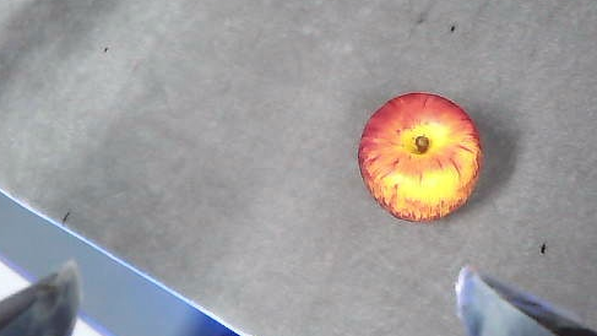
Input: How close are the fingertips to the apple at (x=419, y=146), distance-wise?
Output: Estimated at 197 millimeters.
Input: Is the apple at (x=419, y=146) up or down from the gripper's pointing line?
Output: Shift down.
